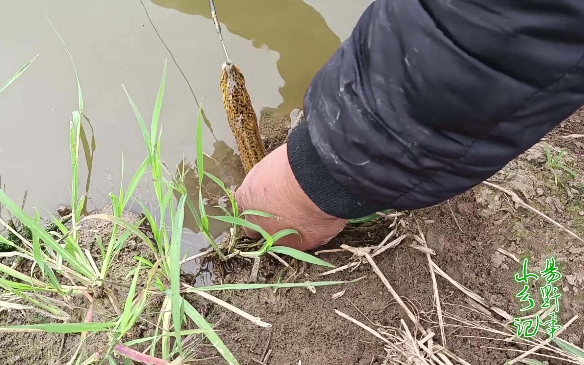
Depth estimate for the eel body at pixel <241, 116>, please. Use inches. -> 22.9 in
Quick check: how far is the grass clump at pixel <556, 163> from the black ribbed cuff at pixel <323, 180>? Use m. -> 0.271 m
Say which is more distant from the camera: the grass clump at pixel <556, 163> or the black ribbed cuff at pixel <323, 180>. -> The grass clump
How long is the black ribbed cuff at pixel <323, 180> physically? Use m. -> 0.094 m
